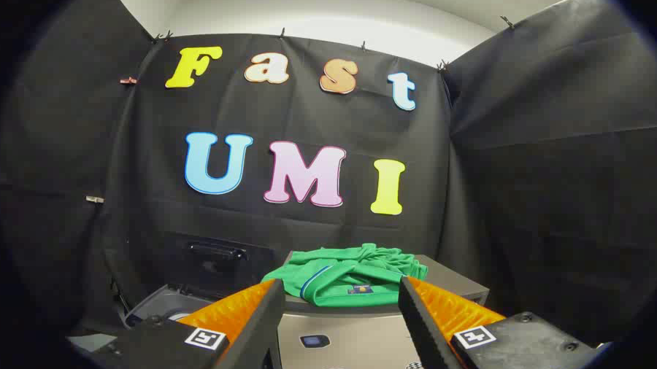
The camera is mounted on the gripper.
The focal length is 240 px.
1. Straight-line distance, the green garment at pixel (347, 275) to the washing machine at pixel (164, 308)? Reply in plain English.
The 3D distance between the green garment at pixel (347, 275) and the washing machine at pixel (164, 308) comes to 60.6 cm.
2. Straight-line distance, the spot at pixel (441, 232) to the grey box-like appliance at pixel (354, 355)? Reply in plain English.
The 3D distance between the spot at pixel (441, 232) and the grey box-like appliance at pixel (354, 355) comes to 97.1 cm.
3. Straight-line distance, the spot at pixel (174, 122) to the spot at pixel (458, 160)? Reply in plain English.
The 3D distance between the spot at pixel (174, 122) and the spot at pixel (458, 160) comes to 145.3 cm.
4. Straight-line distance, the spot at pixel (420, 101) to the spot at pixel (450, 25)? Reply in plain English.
The 3D distance between the spot at pixel (420, 101) and the spot at pixel (450, 25) comes to 117.8 cm.
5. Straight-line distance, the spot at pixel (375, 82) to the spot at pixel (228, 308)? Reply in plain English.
The 3D distance between the spot at pixel (375, 82) and the spot at pixel (228, 308) comes to 134.8 cm.
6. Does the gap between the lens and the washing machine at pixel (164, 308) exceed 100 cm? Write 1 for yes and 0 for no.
0
